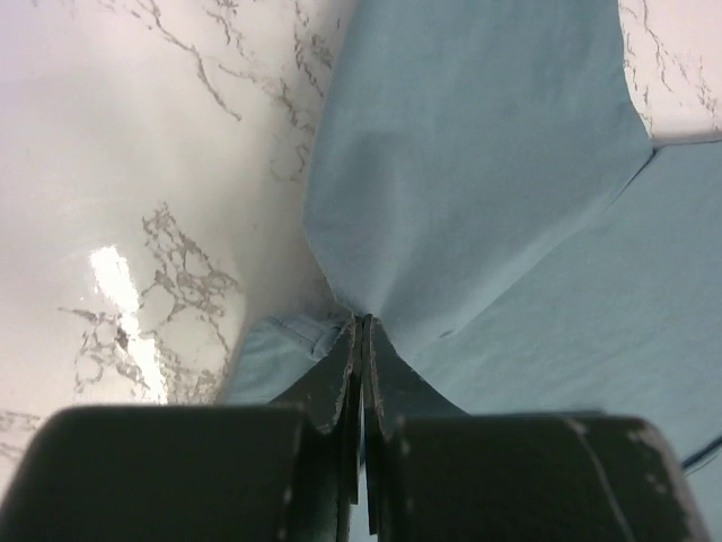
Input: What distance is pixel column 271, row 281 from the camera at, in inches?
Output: 7.8 in
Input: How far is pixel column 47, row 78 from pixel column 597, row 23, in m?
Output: 0.247 m
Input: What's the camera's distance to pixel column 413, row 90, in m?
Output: 0.191 m
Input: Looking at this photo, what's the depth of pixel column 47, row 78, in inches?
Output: 6.0 in
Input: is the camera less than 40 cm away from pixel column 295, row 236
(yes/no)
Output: yes
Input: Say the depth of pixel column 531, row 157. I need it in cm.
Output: 22.5 cm
